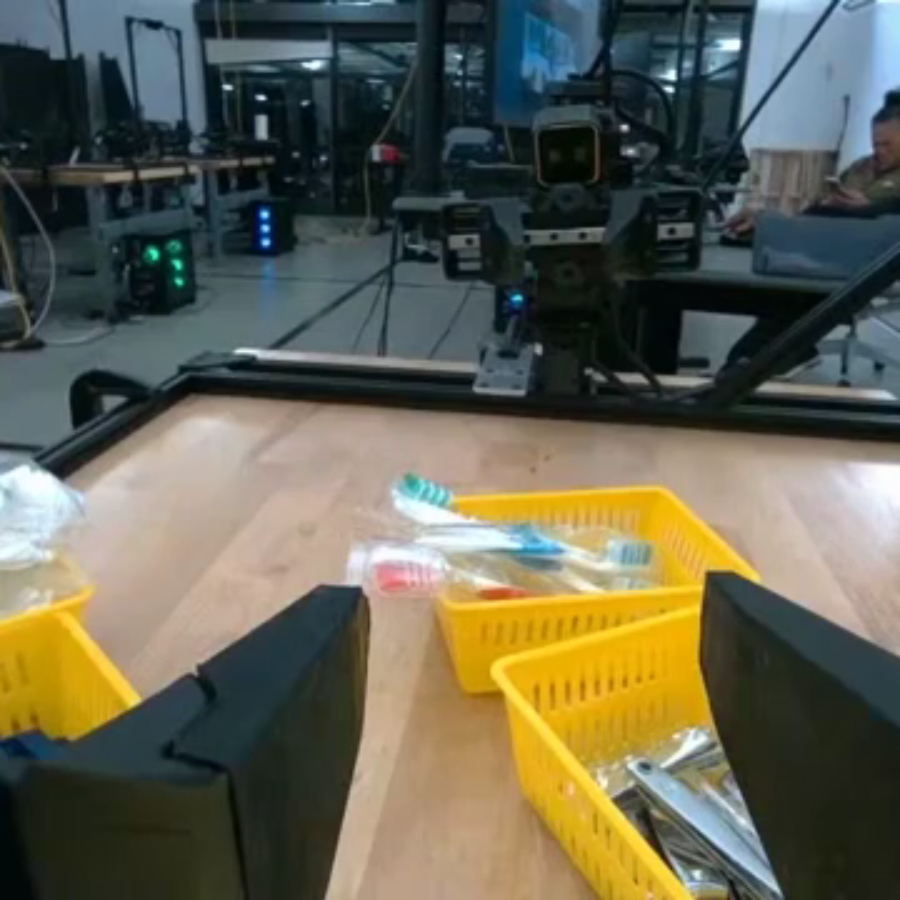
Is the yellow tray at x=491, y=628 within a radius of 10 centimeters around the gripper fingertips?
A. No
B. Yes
A
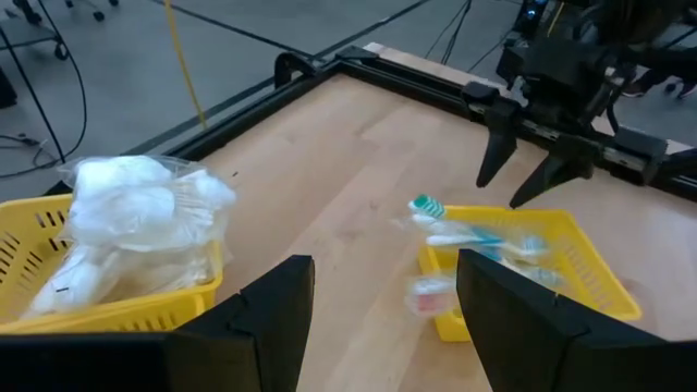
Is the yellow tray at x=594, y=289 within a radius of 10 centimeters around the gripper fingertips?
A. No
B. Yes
A
